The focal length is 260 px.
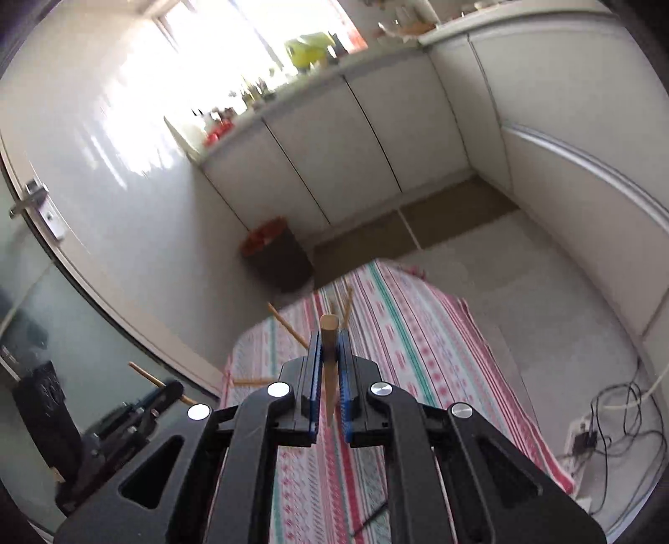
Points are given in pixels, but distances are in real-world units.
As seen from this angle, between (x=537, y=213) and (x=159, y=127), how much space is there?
5.320 ft

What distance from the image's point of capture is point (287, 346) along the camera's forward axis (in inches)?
24.47

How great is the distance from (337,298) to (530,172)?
750 mm

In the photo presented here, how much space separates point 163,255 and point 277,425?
2.930 ft

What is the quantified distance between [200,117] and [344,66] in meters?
0.96

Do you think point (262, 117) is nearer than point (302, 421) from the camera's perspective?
No

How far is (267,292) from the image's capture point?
4.254ft

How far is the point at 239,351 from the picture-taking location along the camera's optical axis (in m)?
0.70

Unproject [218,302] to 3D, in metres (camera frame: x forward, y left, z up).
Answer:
(0.944, 0.438, -0.101)

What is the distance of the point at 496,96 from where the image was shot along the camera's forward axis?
544 millimetres

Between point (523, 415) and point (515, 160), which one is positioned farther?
point (515, 160)

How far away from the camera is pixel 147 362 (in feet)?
1.56

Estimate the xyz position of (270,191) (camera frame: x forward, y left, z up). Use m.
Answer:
(1.204, 0.297, 0.422)

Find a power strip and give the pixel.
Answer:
(572, 443)

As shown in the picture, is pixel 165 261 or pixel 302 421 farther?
pixel 165 261

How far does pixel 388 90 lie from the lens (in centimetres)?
88.9

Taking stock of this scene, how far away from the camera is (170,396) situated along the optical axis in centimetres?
17.6

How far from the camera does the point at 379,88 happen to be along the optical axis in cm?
88.5
